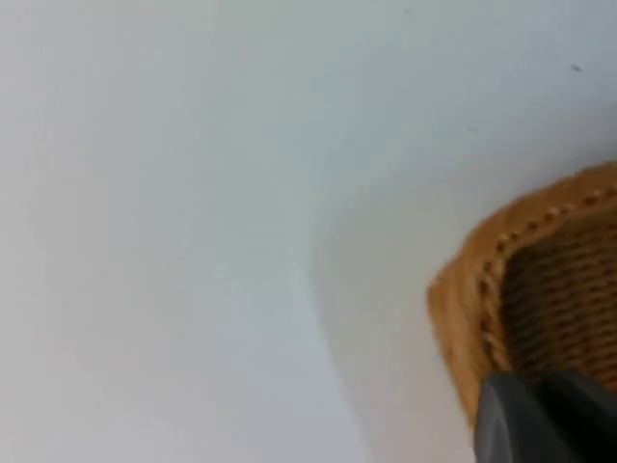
Work out how far the spot at (39,124) is from the camera's viewpoint. No need to be exact. Reply in plain English.
=> It's roughly 204 mm from the lens.
what is distance of the spot at (555,379) to the camera
No need to be exact. Reply in plain English.
=> 111 mm, roughly.
Can you tell how far the spot at (397,337) is from the camera? No need to be exact. Reply in plain English.
=> About 252 mm.
What's the range from the camera to the spot at (64,202)? No need to be exact. Reply in plain English.
=> It's about 208 mm away.
Ranking the spot at (309,296) and the spot at (65,187) by distance from the camera, which comes out farther? Reply in plain English.
=> Farther: the spot at (309,296)
